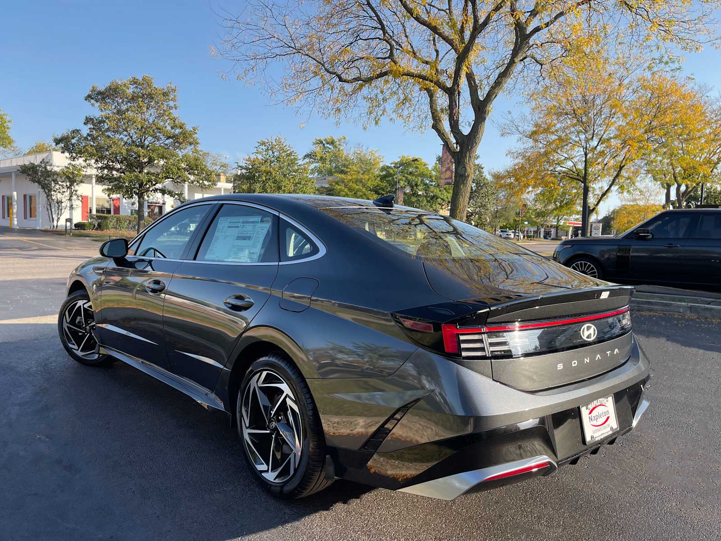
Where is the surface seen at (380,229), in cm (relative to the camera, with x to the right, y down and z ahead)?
(11, -23, 276)

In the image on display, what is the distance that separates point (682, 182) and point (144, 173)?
1090 inches

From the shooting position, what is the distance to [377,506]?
2510 mm

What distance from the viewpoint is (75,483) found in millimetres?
2652

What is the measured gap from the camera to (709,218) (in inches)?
347

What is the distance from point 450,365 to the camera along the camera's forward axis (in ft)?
6.42

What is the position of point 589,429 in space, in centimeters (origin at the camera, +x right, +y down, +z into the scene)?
(101, 70, 221)

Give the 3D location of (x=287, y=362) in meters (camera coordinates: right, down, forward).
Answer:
(-0.36, 0.45, 2.46)

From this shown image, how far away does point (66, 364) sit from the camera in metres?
4.65

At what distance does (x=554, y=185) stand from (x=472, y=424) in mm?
22393

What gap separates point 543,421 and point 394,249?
3.30 feet

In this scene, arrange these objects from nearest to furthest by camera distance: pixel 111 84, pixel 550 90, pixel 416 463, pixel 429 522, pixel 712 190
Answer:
pixel 416 463 < pixel 429 522 < pixel 550 90 < pixel 111 84 < pixel 712 190

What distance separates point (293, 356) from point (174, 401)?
1.91 m

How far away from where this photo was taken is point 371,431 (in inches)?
82.8

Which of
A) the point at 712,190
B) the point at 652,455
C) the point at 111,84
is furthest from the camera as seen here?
the point at 712,190

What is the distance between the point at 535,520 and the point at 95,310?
3670 millimetres

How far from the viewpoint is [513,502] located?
8.40 ft

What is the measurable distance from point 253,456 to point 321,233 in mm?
1251

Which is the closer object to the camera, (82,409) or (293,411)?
(293,411)

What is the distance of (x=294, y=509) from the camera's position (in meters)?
2.47

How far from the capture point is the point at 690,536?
7.53ft

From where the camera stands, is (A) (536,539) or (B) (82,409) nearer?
(A) (536,539)

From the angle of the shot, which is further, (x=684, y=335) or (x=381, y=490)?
(x=684, y=335)
